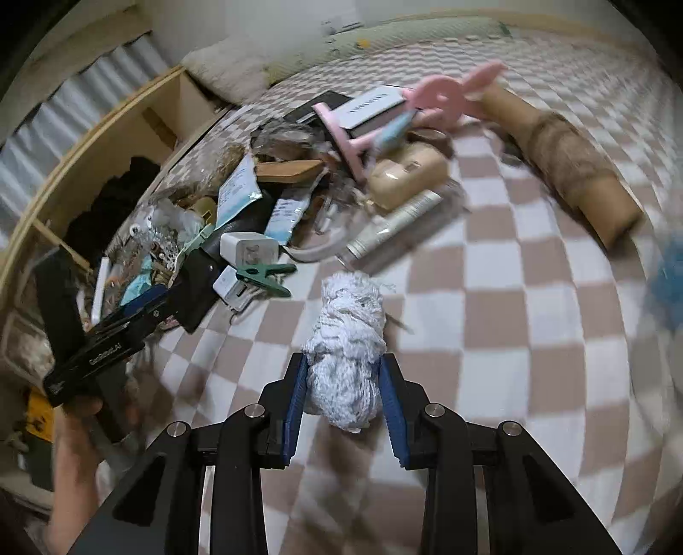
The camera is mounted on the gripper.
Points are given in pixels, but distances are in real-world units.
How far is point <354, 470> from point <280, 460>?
approximately 8.0 cm
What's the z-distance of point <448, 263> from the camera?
approximately 16.3 cm
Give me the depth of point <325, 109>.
approximately 19.1 cm
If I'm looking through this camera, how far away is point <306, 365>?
approximately 11.2 cm
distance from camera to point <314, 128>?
approximately 28.9 cm
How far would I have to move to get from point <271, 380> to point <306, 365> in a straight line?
approximately 7.6 cm
